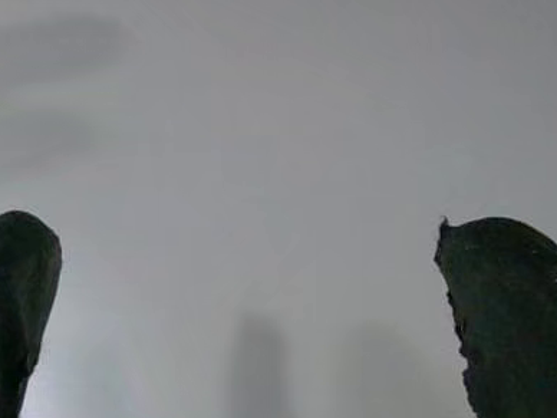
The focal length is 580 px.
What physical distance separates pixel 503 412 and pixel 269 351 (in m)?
0.111

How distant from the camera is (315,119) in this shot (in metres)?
0.291

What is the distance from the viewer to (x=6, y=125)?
25.7 centimetres

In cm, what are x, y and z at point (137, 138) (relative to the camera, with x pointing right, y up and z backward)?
(-6.5, 3.2, -26.1)

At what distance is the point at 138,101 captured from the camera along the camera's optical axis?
0.927ft

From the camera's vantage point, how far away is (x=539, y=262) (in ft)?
0.268

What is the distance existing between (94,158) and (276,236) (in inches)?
3.46

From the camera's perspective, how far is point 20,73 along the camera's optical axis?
0.288m

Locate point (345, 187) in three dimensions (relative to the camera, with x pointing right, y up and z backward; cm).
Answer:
(2.8, 0.9, -25.6)

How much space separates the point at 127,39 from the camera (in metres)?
0.326

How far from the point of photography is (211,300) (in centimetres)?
20.2

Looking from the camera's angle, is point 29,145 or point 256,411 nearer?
point 256,411

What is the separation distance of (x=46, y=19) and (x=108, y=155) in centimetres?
13.8

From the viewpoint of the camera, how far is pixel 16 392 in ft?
0.249

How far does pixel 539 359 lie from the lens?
7.8 cm

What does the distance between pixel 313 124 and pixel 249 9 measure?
4.94 inches

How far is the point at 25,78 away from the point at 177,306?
0.541 feet

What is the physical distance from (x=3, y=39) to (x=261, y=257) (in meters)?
0.207

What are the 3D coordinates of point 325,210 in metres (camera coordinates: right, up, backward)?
(0.018, -0.001, -0.243)
